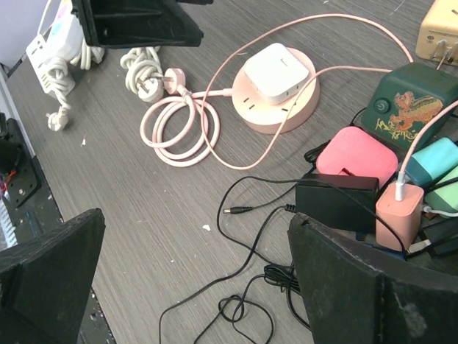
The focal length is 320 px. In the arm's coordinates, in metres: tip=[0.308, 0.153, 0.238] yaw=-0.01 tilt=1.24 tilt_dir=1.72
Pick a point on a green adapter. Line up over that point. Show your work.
Green adapter: at (418, 88)
Spot straight below the gripper: (285, 258)
Gap right in the image ~ 0.135 m
Gap up in the image ~ 0.122 m
Image right, in the arm's axes = (cos(yaw), sin(yaw)) = (cos(-0.01), sin(-0.01)) = (1.000, -0.010)
Image up, in the arm's axes = (-sin(yaw), cos(yaw)) = (0.010, 1.000)
Move = gap right * image right + gap up * image up = 0.135 * (1.000, -0.010) + 0.122 * (0.010, 1.000) = (0.136, 0.121) m
Target = tip + move = (0.308, 0.153) + (0.136, 0.121) = (0.444, 0.274) m
Length of the move = sqrt(0.136**2 + 0.121**2) = 0.182 m
Lined up before moving (within 0.02 m)? 0.182 >= 0.02, so no
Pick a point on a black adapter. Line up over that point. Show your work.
Black adapter: at (323, 202)
Spot straight below the gripper: (285, 258)
Gap right in the image ~ 0.049 m
Gap up in the image ~ 0.045 m
Image right, in the arm's axes = (cos(yaw), sin(yaw)) = (cos(-0.01), sin(-0.01)) = (1.000, -0.010)
Image up, in the arm's axes = (-sin(yaw), cos(yaw)) = (0.010, 1.000)
Move = gap right * image right + gap up * image up = 0.049 * (1.000, -0.010) + 0.045 * (0.010, 1.000) = (0.049, 0.045) m
Target = tip + move = (0.308, 0.153) + (0.049, 0.045) = (0.357, 0.198) m
Length of the move = sqrt(0.049**2 + 0.045**2) = 0.067 m
Lined up before moving (within 0.02 m)? 0.067 >= 0.02, so no
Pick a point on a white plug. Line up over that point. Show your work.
White plug: at (277, 74)
Spot straight below the gripper: (285, 258)
Gap right in the image ~ 0.019 m, after correcting for the viewing angle (in raw pixels, the point is left of the landing spot)
Gap up in the image ~ 0.191 m
Image right, in the arm's axes = (cos(yaw), sin(yaw)) = (cos(-0.01), sin(-0.01)) = (1.000, -0.010)
Image up, in the arm's axes = (-sin(yaw), cos(yaw)) = (0.010, 1.000)
Move = gap right * image right + gap up * image up = 0.019 * (1.000, -0.010) + 0.191 * (0.010, 1.000) = (0.021, 0.191) m
Target = tip + move = (0.308, 0.153) + (0.021, 0.191) = (0.329, 0.344) m
Length of the move = sqrt(0.021**2 + 0.191**2) = 0.192 m
Lined up before moving (within 0.02 m)? 0.192 >= 0.02, so no
